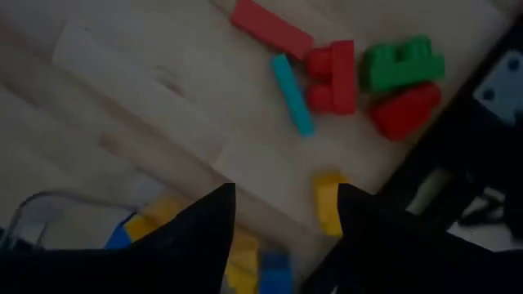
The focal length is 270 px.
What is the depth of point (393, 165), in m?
0.28
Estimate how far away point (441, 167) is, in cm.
26.2
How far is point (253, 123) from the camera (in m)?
0.27
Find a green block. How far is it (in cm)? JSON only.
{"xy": [402, 60], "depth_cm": 23.2}
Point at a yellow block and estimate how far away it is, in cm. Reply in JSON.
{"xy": [328, 202], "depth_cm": 25.3}
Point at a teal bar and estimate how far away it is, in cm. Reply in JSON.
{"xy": [292, 93], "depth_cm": 24.3}
